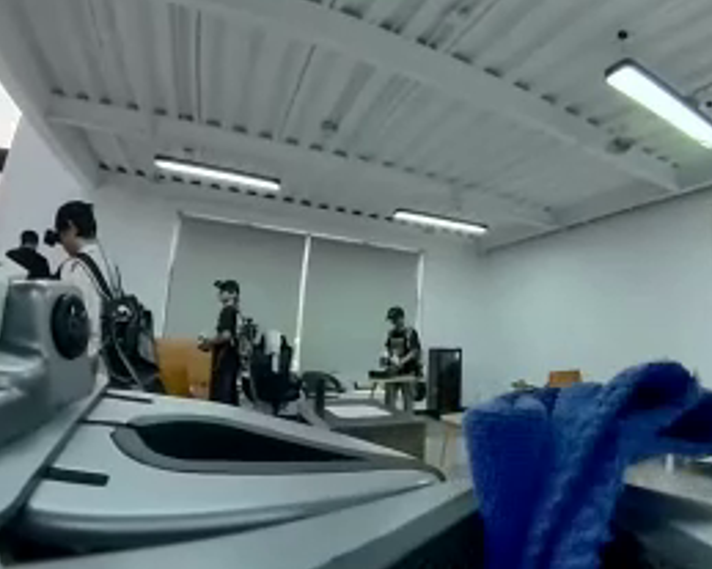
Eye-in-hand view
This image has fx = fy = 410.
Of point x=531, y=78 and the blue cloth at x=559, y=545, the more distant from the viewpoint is point x=531, y=78.
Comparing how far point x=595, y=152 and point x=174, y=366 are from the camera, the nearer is point x=595, y=152.
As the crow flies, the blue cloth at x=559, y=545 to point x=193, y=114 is 412 cm.
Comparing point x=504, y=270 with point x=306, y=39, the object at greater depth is point x=504, y=270.
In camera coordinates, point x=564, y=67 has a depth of 218 cm.
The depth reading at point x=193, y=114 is 363 cm.
